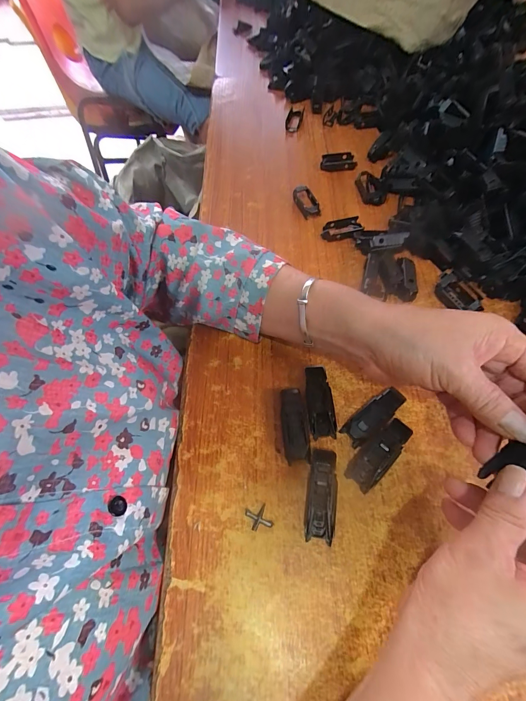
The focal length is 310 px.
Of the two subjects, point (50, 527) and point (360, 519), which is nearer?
point (50, 527)

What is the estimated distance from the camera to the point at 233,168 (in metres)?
0.464

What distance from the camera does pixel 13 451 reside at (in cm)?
16.0

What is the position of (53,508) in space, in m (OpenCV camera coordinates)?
(-0.121, 0.092, 0.182)

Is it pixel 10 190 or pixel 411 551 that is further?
pixel 411 551

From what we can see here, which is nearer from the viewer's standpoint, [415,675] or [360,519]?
[415,675]

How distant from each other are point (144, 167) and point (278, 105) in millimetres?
302

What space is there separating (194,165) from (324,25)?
31.1cm

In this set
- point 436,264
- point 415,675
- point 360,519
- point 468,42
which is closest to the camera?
point 415,675

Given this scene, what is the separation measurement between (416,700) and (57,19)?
1601 mm

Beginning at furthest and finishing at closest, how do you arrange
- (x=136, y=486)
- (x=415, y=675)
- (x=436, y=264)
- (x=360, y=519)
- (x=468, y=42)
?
(x=468, y=42)
(x=436, y=264)
(x=360, y=519)
(x=136, y=486)
(x=415, y=675)

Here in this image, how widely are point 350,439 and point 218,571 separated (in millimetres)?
149

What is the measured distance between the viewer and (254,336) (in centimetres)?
29.5

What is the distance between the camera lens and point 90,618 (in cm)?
17.7

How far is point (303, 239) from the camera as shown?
388 mm

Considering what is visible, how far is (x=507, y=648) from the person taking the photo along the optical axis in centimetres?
14.7

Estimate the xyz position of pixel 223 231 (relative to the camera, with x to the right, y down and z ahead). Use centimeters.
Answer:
(-3.6, -11.0, 28.9)

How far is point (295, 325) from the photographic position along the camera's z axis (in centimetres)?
25.8

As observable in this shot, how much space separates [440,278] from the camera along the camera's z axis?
34.5cm

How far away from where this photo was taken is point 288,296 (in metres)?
0.252

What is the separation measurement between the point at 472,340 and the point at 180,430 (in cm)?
24.2

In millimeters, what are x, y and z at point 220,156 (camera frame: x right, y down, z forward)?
(-63, -291, 473)

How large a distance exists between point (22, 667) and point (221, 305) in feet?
0.795
